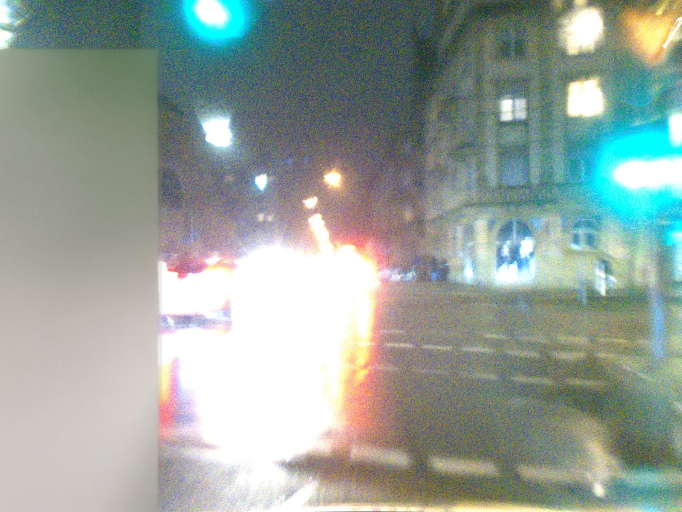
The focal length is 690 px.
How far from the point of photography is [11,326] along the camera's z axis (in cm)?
680

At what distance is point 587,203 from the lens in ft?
126

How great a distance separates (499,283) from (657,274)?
29.9 metres

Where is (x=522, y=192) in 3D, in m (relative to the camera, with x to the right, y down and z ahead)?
(10.54, -3.50, 39.46)

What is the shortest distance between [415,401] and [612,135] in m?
34.7

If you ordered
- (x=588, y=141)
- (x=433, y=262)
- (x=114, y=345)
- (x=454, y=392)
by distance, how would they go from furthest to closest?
(x=433, y=262) → (x=588, y=141) → (x=114, y=345) → (x=454, y=392)

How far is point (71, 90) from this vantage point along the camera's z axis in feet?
222

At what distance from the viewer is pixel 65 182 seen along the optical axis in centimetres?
6802

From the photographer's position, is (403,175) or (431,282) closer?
(431,282)

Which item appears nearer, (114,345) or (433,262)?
(114,345)

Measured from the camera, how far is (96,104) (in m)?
67.1

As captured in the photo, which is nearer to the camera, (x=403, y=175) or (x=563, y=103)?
(x=563, y=103)

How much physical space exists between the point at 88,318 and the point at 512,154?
114 ft

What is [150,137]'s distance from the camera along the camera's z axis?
77.0 metres

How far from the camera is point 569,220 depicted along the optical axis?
127 feet

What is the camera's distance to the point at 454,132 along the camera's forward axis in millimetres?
49875

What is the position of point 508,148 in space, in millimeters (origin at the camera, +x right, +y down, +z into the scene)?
(9887, -6055, 40290)

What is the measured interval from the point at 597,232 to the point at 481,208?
6.71 meters

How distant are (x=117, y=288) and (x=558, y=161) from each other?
33638mm

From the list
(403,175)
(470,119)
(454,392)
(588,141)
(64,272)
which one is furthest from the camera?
(403,175)

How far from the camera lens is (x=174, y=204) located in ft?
227

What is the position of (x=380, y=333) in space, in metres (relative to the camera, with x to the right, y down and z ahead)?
(0.70, 1.29, 12.15)

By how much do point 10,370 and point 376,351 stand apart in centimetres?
505
